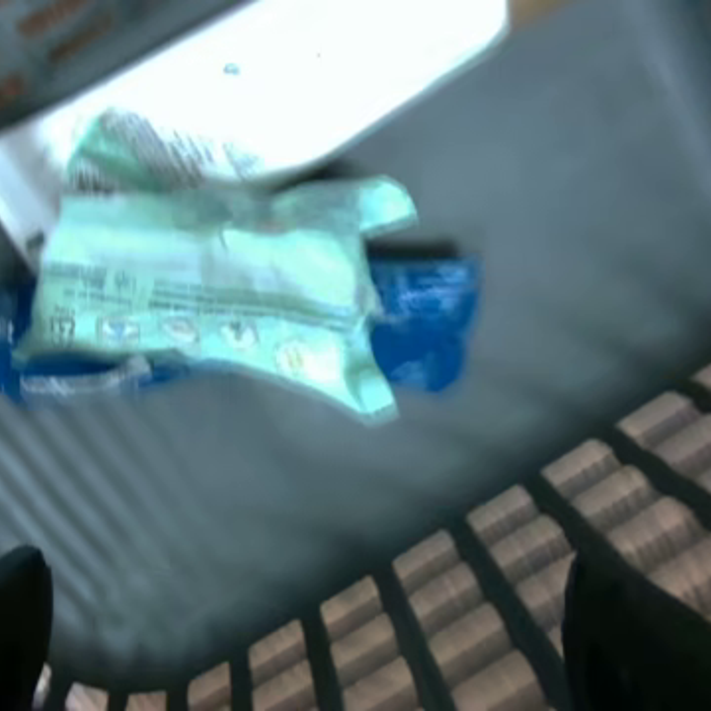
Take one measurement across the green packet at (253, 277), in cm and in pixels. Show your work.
Physical size: about 10.0 cm
Endpoints: (48, 243), (377, 299)
Apparent size = sqrt((377 - 48)^2 + (299 - 243)^2) = 334 px
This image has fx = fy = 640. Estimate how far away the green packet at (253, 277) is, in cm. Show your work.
Distance = focal length * physical size / apparent size = 640 * 10.0 / 334 = 19.2 cm
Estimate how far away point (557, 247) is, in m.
0.262
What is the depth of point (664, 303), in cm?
26.7
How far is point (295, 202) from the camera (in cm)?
19.6
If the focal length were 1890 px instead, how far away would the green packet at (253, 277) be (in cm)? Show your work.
Distance = focal length * physical size / apparent size = 1890 * 10.0 / 334 = 56.6 cm
